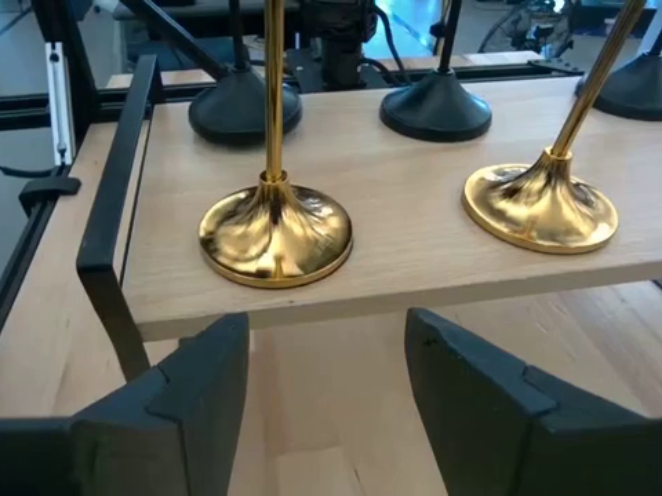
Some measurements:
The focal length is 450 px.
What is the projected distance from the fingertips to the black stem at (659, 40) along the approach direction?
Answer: Close to 0.249 m.
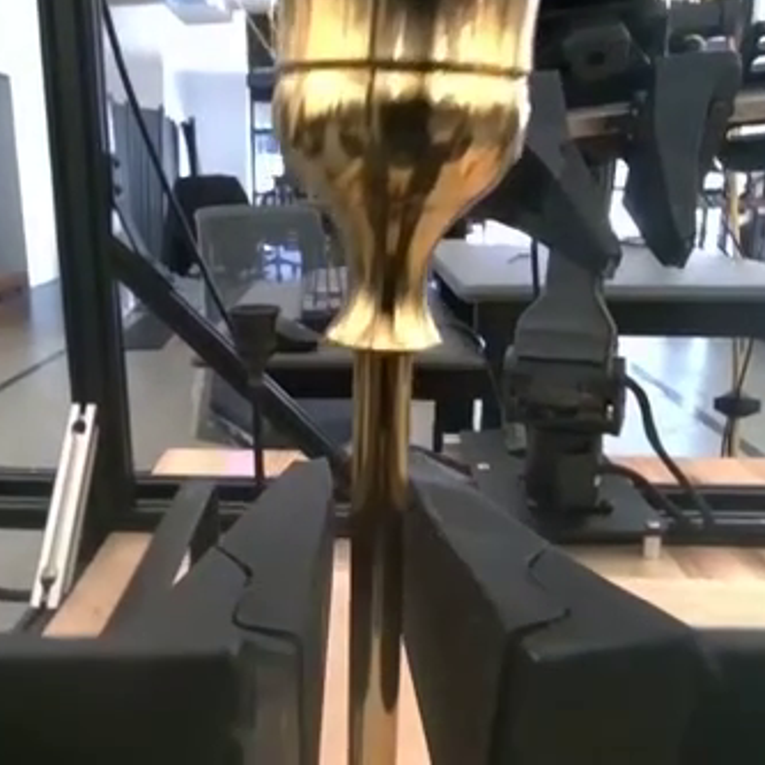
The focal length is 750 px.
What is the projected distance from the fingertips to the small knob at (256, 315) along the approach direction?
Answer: Close to 0.312 m.
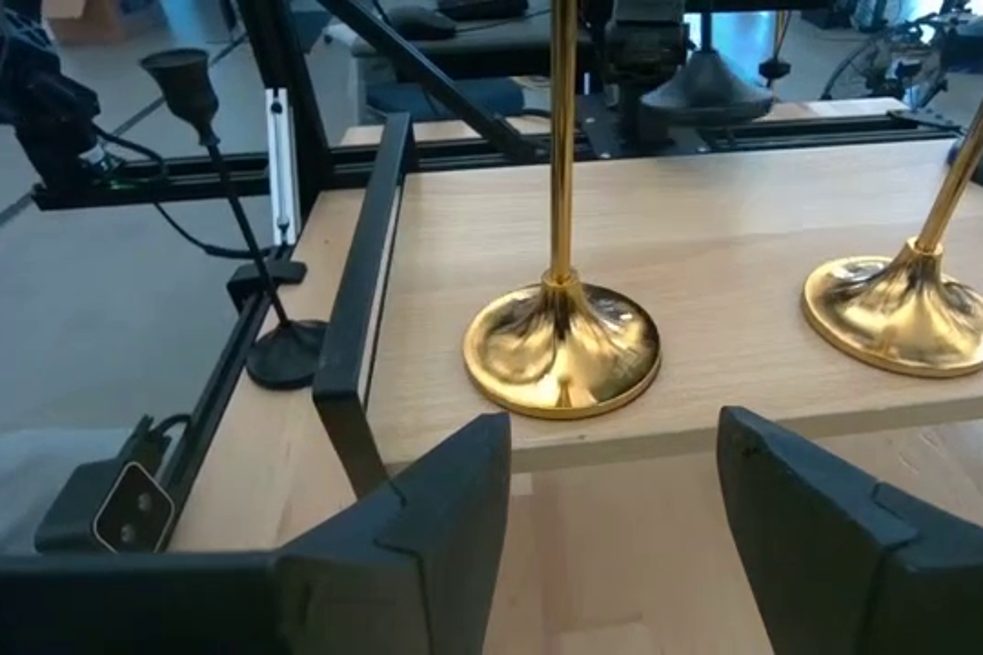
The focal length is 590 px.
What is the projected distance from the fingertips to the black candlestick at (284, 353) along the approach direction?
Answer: Close to 0.297 m.
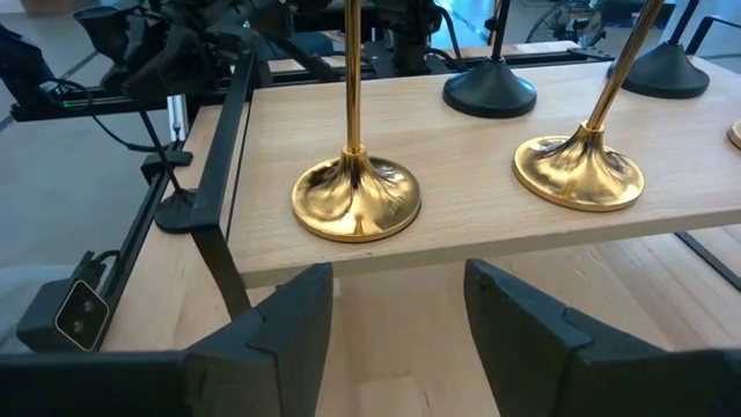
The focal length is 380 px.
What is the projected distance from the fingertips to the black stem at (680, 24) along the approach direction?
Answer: Close to 0.246 m.
